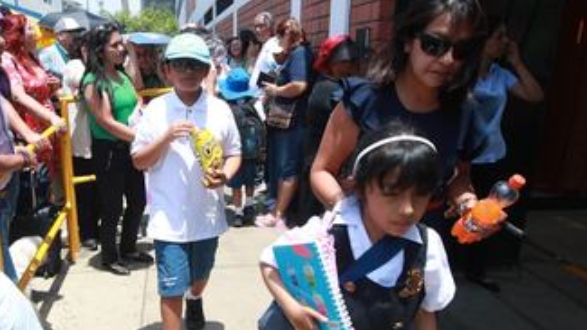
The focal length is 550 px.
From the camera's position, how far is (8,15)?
4.47 metres

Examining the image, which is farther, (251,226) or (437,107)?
(251,226)

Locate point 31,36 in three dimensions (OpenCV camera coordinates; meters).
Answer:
(-2.68, -1.33, 5.30)

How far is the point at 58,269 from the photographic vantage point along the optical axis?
13.4ft

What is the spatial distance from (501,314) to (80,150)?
11.1ft

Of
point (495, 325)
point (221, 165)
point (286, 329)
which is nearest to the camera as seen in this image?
point (286, 329)

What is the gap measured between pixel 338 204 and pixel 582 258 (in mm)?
3937

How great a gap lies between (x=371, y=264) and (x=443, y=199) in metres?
0.77

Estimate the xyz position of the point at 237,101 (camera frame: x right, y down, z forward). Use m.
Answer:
(-0.62, -0.66, 5.86)

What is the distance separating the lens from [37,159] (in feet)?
10.8

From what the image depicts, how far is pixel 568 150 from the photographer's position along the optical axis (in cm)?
660

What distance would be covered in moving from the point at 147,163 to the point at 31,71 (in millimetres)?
2511

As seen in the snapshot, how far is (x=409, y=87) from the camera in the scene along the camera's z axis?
218 centimetres

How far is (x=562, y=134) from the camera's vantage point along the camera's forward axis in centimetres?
661

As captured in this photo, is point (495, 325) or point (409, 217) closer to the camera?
point (409, 217)

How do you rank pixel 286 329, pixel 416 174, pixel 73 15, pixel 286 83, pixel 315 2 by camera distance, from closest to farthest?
pixel 416 174, pixel 286 329, pixel 286 83, pixel 315 2, pixel 73 15

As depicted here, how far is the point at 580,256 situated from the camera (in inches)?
201

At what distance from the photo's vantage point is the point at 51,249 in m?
3.99

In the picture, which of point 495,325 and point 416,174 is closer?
point 416,174

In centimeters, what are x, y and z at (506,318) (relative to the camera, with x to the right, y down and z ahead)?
(136, 102, 387)

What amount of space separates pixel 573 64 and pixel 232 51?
16.9 ft

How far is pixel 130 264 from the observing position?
4.45 m

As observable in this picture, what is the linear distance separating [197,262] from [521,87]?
2347 millimetres
